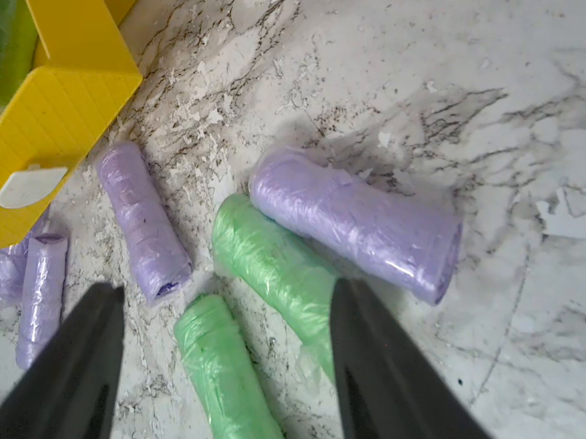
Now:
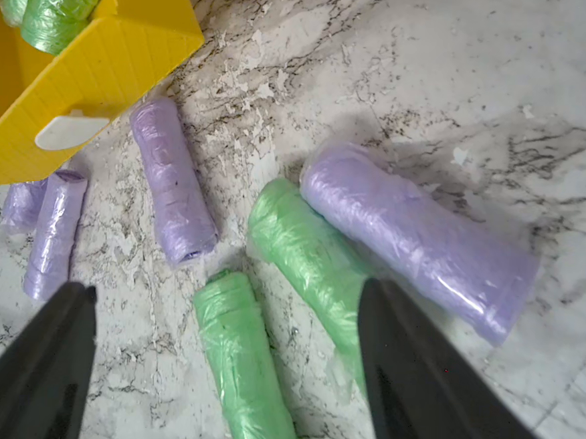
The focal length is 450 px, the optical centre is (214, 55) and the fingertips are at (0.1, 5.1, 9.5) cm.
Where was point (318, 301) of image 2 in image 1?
[279, 301]
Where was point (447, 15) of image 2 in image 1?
[353, 15]
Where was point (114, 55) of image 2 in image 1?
[57, 104]
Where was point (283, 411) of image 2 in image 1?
[272, 422]
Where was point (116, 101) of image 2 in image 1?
[71, 149]
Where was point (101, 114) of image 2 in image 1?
[58, 164]
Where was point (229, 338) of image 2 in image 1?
[208, 359]
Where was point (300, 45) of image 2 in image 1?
[239, 68]
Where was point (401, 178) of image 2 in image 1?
[334, 169]
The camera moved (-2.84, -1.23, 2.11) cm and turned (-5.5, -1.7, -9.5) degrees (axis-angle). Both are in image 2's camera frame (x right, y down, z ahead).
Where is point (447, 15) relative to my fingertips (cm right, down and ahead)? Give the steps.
Match in image 1: (353, 15)
Lens distortion: small
Without the rotation = (353, 15) rotated by (5.5, 1.7, 9.5) degrees = (378, -4)
Disparity in x = 378 - 447 = -69 px
Pixels from centre = 378 - 214 = 164 px
Depth = (focal length * move right - pixels from centre * move ahead) / disparity = (450 * (-2.84) - 164 * 2.11) / (-69) = (-1278 - 346.04) / (-69) = -1624.04 / (-69) = 23.5 cm
Right of the camera = (x - centre x) * depth / focal length = (447 - 214) * 23.5 / 450 = 12.2 cm
Down from the camera = (y - centre y) * depth / focal length = (15 - 55) * 23.5 / 450 = -2.1 cm
From the fingertips = (right, down, depth) - fingertips = (12.2, -2.1, 23.5) - (0.1, 5.1, 9.5) = (12.1, -7.2, 14.0) cm
Between the fingers? no
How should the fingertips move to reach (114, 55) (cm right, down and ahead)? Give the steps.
Match in image 1: (57, 104)
Lens distortion: small
Without the rotation = (57, 104) rotated by (5.5, 1.7, 9.5) degrees = (70, 35)
Disparity in x = 70 - 114 = -44 px
Pixels from centre = 70 - 214 = -144 px
Depth = (focal length * move right - pixels from centre * move ahead) / disparity = (450 * (-2.84) - (-144) * 2.11) / (-44) = (-1278 - (-303.84)) / (-44) = -974.16 / (-44) = 22.1 cm
Right of the camera = (x - centre x) * depth / focal length = (114 - 214) * 22.1 / 450 = -4.9 cm
Down from the camera = (y - centre y) * depth / focal length = (55 - 55) * 22.1 / 450 = 0.0 cm
From the fingertips = (right, down, depth) - fingertips = (-4.9, 0.0, 22.1) - (0.1, 5.1, 9.5) = (-5.0, -5.1, 12.6) cm
Between the fingers? no
